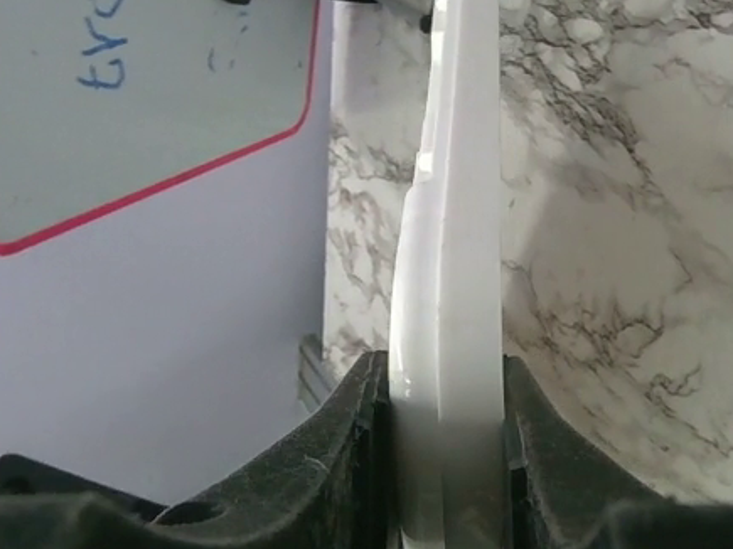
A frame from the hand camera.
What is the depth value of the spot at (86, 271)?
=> 64.7 centimetres
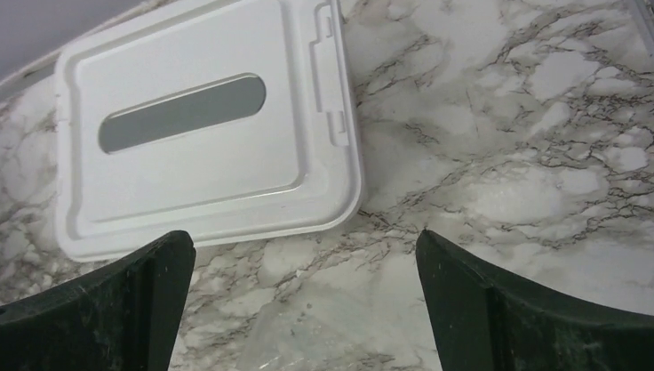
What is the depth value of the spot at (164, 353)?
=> 12.0 centimetres
